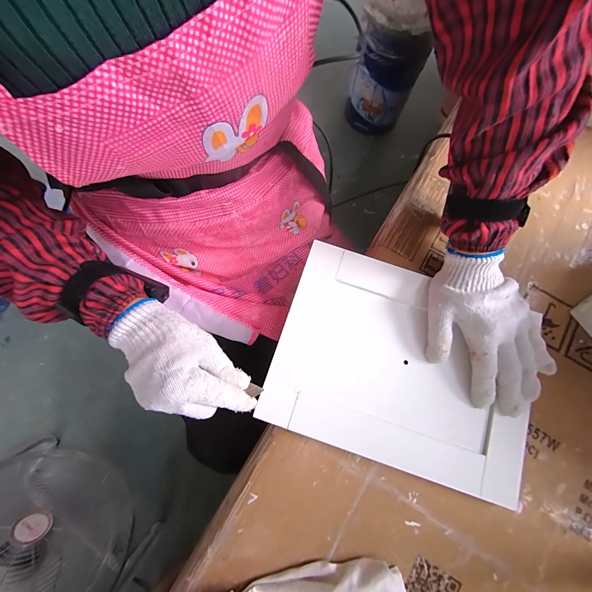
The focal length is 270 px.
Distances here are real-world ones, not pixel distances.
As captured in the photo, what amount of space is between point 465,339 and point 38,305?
1.425ft

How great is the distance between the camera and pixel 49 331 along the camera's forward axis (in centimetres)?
106.0

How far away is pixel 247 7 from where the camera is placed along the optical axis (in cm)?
13.7

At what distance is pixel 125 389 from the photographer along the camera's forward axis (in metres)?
1.055

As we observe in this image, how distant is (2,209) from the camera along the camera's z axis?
0.234 meters

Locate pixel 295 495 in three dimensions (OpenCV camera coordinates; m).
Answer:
(0.000, 0.209, 0.280)

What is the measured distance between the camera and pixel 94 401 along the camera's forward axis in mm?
1028

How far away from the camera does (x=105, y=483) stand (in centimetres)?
88.6

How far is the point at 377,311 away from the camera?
32.0 centimetres

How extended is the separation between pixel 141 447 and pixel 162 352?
981mm

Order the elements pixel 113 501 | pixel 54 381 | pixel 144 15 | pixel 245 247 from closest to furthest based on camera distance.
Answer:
pixel 144 15
pixel 245 247
pixel 113 501
pixel 54 381

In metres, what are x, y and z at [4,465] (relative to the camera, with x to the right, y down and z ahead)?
(-0.840, 0.489, 0.767)

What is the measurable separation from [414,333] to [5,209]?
1.388 feet

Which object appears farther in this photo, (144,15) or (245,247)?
(245,247)

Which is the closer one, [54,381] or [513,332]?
[513,332]

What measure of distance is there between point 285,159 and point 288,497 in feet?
1.268

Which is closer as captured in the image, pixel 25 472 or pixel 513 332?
pixel 513 332

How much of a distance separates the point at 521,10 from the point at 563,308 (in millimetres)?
318

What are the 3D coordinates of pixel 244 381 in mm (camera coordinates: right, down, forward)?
(-54, 89, 278)

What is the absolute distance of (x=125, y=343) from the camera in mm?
251

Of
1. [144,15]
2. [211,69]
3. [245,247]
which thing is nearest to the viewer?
[144,15]

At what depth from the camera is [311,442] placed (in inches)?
11.44

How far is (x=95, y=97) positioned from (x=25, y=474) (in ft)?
4.107
